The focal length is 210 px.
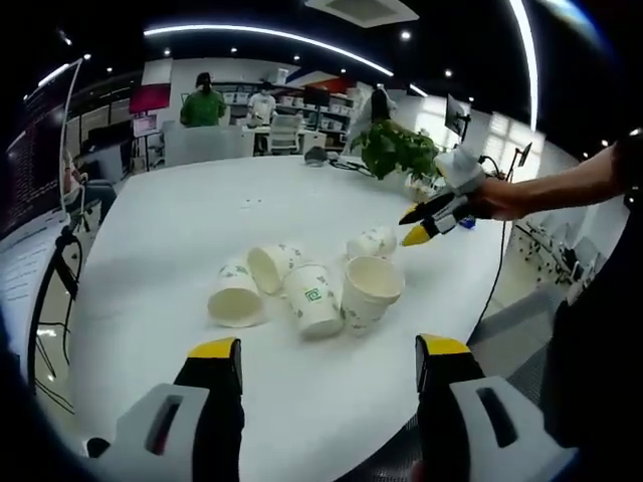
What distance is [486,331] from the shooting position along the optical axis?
0.287 m

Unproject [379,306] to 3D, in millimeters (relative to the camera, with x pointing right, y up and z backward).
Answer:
(61, -76, -233)

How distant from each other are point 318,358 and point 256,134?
10.372 feet

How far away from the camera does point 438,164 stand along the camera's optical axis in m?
0.303

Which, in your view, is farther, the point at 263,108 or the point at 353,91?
the point at 353,91

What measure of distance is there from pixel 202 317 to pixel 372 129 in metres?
0.851

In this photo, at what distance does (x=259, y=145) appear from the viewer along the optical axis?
9.287 ft

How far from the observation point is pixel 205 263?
345 millimetres

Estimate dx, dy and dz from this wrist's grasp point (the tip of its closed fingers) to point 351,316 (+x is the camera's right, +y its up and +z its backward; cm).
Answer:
(3.3, -4.4, -13.1)

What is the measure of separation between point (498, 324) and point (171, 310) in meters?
0.552

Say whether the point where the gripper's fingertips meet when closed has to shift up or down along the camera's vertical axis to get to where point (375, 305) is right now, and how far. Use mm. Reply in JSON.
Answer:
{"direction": "down", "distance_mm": 23}

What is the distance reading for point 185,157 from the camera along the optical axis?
0.834m

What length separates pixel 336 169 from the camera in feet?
3.452

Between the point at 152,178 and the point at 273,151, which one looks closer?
the point at 152,178

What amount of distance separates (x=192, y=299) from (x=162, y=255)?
0.482ft

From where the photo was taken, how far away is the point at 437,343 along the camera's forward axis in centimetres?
8.8

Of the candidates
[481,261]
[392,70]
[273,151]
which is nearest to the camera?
[481,261]

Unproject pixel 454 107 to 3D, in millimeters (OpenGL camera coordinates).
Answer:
(1309, 1367, -1564)

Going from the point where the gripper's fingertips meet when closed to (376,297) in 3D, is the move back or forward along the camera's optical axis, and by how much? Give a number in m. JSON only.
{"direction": "forward", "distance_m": 0.099}

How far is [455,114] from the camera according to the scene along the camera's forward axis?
1621 mm

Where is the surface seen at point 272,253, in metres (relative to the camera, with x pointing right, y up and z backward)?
(-0.078, -0.018, -0.302)

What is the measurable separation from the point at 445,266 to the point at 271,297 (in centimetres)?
40.6

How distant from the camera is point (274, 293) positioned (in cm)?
32.0

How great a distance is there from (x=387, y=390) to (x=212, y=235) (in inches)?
17.10

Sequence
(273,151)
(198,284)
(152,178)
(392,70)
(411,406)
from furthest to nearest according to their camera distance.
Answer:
(392,70) → (273,151) → (152,178) → (198,284) → (411,406)

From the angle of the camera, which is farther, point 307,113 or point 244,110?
point 307,113

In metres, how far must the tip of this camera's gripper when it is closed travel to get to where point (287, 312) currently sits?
0.188
